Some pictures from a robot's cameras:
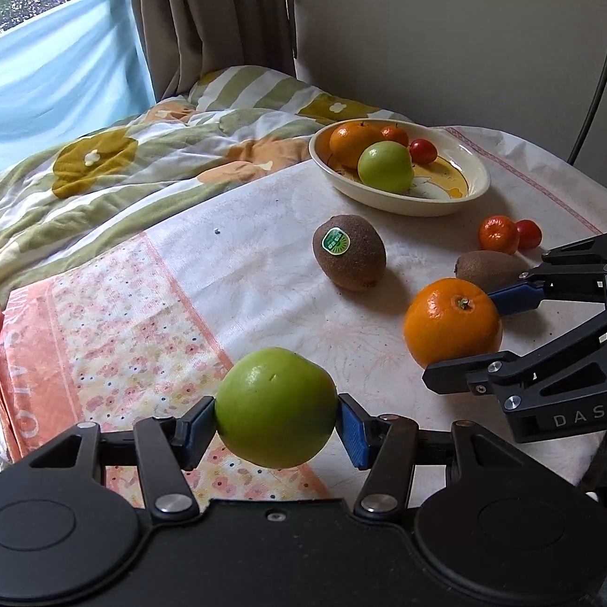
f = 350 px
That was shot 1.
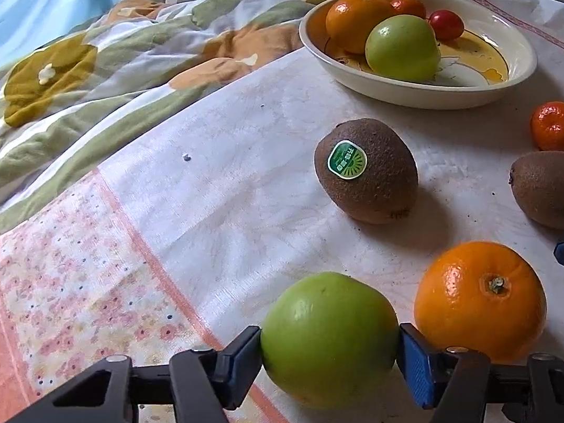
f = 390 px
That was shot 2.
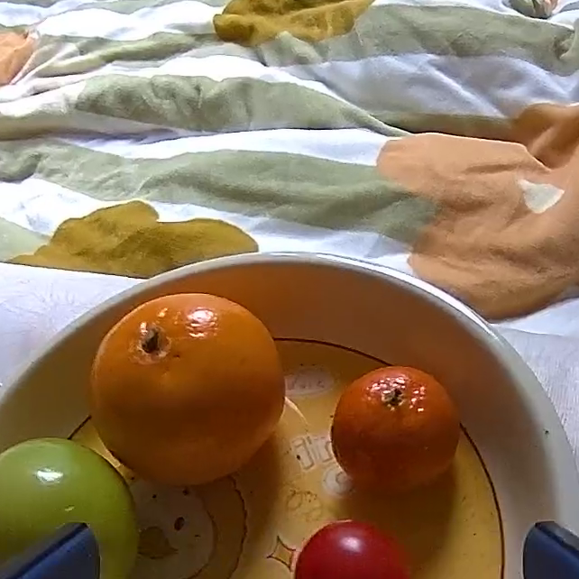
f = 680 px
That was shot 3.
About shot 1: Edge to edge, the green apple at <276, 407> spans 4.8 cm.
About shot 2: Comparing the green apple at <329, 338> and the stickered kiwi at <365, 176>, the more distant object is the stickered kiwi.
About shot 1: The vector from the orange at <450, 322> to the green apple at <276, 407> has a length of 9.9 cm.
